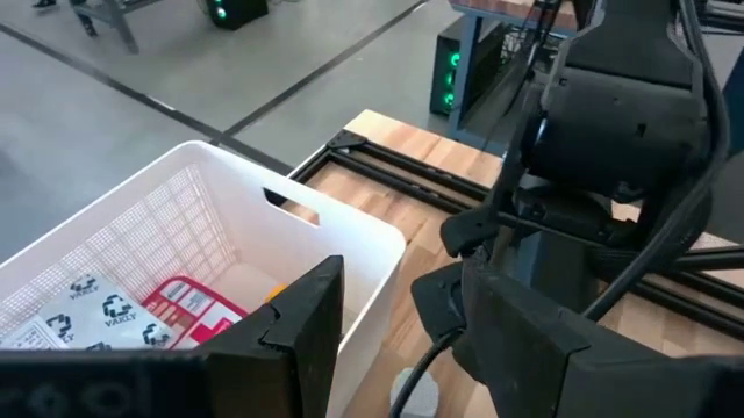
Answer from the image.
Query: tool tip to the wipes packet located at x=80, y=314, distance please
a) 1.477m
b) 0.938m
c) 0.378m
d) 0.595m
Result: c)
